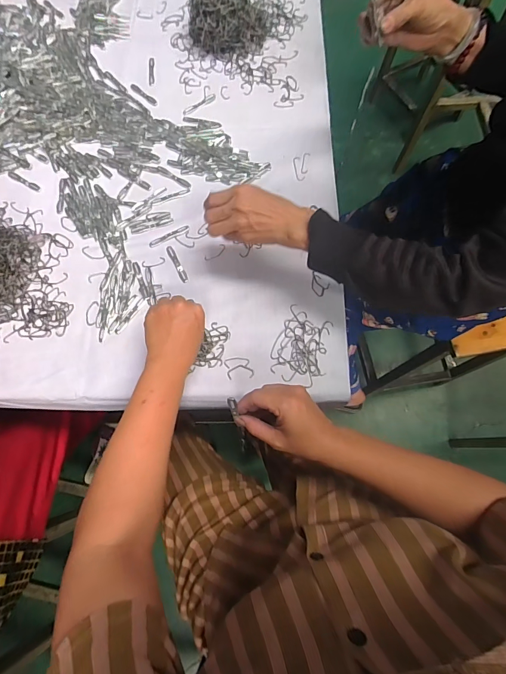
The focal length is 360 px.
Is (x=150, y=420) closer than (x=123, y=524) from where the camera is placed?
No

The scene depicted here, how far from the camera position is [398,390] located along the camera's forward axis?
4.043 feet

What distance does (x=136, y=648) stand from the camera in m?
0.246

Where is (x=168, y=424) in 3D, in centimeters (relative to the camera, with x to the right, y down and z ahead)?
(-9.6, 10.0, 40.2)

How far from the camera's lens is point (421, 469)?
15.19 inches

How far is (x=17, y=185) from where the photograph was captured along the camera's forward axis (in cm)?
60.7

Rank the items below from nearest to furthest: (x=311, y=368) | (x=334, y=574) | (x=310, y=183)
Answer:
(x=334, y=574), (x=311, y=368), (x=310, y=183)

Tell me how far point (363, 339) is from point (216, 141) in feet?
2.565

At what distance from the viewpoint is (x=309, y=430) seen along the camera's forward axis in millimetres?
377

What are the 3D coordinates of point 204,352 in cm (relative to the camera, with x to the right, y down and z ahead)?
(-7.0, 2.2, 51.8)

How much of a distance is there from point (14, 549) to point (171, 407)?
401mm

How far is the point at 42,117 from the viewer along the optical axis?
633 mm

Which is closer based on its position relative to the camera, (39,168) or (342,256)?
(342,256)

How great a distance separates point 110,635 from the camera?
0.252 metres

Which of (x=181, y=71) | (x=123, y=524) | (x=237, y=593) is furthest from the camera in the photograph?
(x=181, y=71)

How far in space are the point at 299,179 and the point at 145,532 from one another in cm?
56.5

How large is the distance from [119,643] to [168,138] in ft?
2.277

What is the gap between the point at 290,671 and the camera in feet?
0.777

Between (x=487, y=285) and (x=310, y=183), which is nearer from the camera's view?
(x=487, y=285)

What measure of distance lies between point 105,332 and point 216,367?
0.174 metres

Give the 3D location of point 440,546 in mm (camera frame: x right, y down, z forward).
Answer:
(152, 170, 288)

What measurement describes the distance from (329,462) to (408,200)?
0.587m

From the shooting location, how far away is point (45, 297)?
1.785ft
